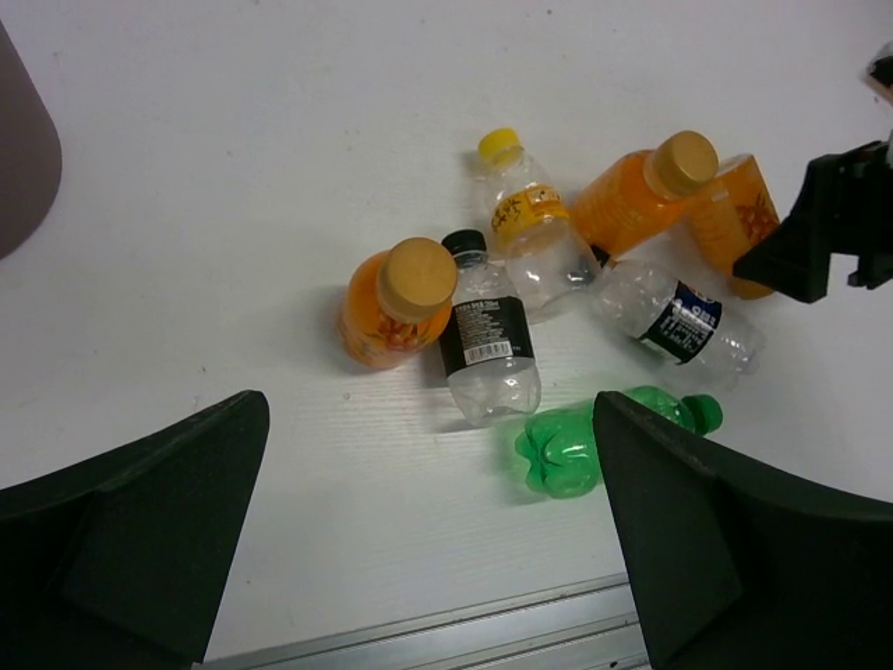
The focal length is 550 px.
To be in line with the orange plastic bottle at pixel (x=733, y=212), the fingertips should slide 9.1in to the right.
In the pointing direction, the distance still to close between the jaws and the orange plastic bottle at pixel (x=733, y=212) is 10.7in.
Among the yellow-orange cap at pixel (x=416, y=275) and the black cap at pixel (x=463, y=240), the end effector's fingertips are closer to the yellow-orange cap.
